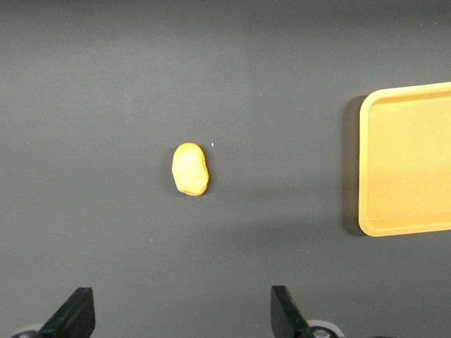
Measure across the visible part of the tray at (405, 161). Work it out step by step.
Physical size ≈ 26.4 cm
Edges: (405, 87), (405, 233)
Size in the image = 233 − 87 = 146 px
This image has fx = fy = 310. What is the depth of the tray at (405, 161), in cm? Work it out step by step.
Depth = focal length × physical size ÷ size in the image = 310 × 26.4 ÷ 146 = 56.1 cm
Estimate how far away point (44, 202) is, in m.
0.584
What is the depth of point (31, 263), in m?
0.613
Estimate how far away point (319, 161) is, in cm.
56.3
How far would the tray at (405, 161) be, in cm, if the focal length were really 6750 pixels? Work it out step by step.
Depth = focal length × physical size ÷ size in the image = 6750 × 26.4 ÷ 146 = 1220.5 cm
